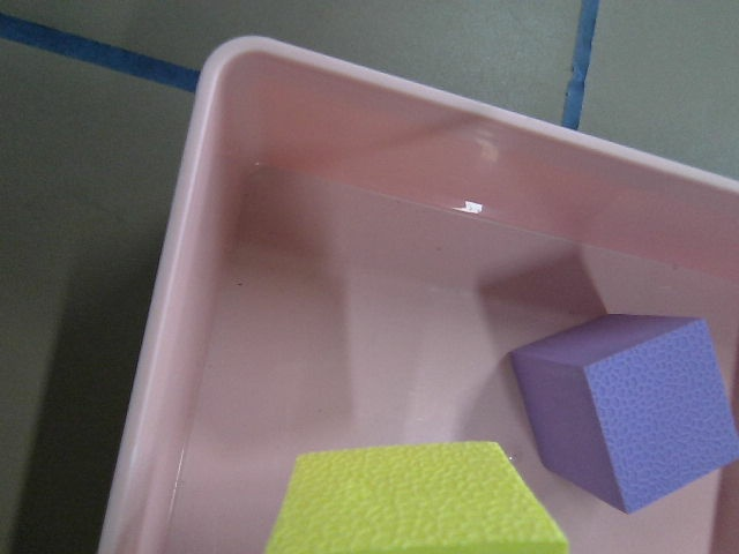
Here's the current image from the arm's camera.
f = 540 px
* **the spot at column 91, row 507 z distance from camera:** 0.222 meters
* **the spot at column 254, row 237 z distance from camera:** 0.240 meters
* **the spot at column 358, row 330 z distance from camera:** 0.250 meters
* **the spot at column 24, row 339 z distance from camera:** 0.218 meters
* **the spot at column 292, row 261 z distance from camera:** 0.244 meters
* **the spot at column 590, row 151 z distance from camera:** 0.166 meters
